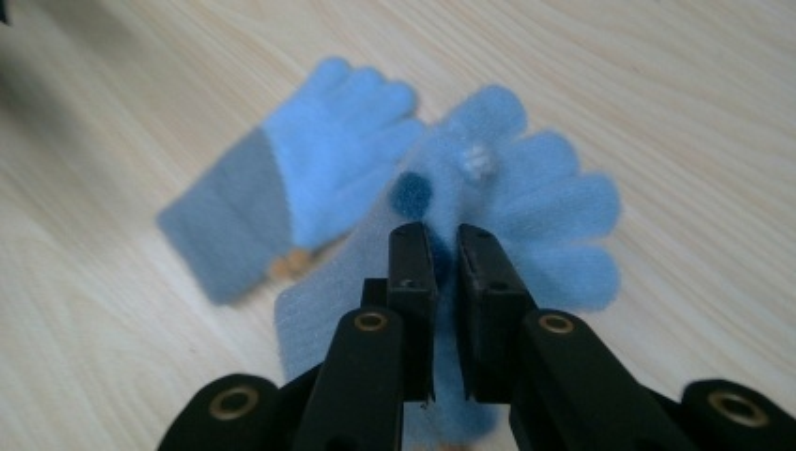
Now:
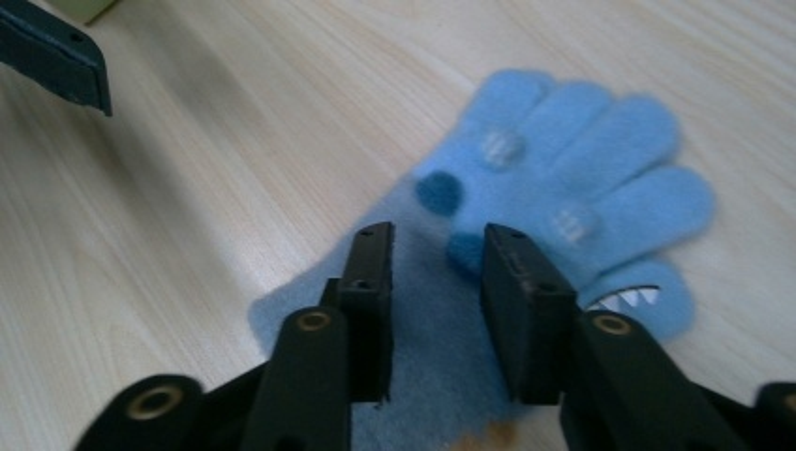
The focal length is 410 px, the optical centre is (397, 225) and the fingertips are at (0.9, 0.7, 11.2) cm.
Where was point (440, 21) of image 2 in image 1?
[277, 22]
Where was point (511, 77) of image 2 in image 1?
[332, 64]
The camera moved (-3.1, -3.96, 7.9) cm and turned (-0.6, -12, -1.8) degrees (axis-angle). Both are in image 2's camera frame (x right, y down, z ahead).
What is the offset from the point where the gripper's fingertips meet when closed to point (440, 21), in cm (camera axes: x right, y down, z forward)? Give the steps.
In image 1: (277, 22)
Lens distortion: small
With the camera's turn undone = (277, 22) rotated by (0.6, 12, 1.8) degrees = (372, 22)
Parallax in x = 372 - 440 = -68 px
Pixels from centre = 372 - 397 = -25 px
Depth = (focal length * move right - pixels from centre * move ahead) / parallax = (410 * (-3.1) - (-25) * 7.9) / (-68) = (-1271 - (-197.5)) / (-68) = -1073.5 / (-68) = 15.8 cm
Right of the camera = (x - centre x) * depth / focal length = (440 - 397) * 15.8 / 410 = 1.7 cm
Down from the camera = (y - centre y) * depth / focal length = (21 - 225) * 15.8 / 410 = -7.9 cm
Offset = (right, down, depth) - fingertips = (1.7, -7.9, 15.8) - (0.9, 0.7, 11.2) = (0.8, -8.6, 4.6) cm
Between the fingers? no
